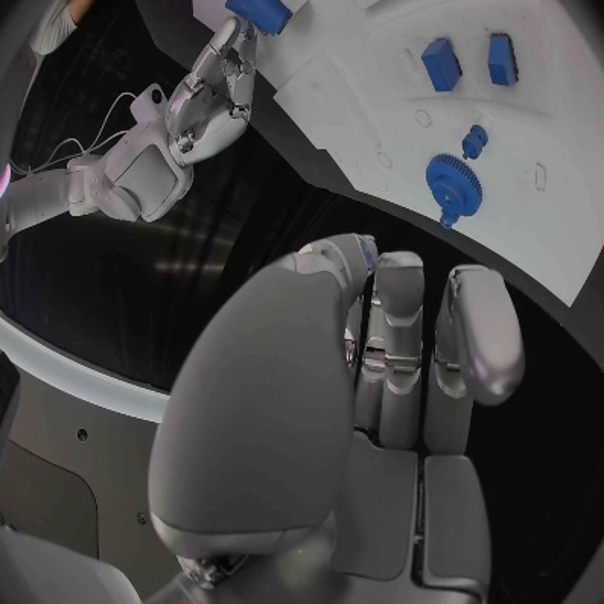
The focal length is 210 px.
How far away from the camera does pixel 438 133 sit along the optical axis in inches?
5.07

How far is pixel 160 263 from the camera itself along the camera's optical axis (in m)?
0.825

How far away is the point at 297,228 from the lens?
0.886 m

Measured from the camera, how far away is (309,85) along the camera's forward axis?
178mm

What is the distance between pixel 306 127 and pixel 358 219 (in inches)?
19.47

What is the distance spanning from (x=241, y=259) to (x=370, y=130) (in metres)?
0.903

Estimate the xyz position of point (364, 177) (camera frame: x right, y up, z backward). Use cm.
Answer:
(10.0, 16.3, -30.0)

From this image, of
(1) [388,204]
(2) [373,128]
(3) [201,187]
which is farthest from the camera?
(3) [201,187]

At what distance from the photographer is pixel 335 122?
211 millimetres

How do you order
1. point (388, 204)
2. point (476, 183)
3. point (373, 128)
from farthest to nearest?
point (388, 204), point (373, 128), point (476, 183)

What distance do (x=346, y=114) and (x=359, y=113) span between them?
17 millimetres

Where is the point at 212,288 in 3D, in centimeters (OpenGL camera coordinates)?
(-46.9, 6.0, -101.0)

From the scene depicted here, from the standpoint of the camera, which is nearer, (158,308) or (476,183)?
(476,183)

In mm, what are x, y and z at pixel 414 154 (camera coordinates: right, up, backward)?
(117, 125, -174)

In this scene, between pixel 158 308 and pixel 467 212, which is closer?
pixel 467 212

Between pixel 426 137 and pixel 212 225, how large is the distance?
91.6 cm

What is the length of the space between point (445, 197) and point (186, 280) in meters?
1.046

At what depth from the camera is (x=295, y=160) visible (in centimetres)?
48.6

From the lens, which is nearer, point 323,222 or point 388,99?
point 388,99

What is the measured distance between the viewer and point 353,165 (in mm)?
292

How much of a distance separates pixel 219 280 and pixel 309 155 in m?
0.769

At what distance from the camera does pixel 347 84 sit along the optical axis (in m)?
0.156

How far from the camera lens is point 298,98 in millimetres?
210
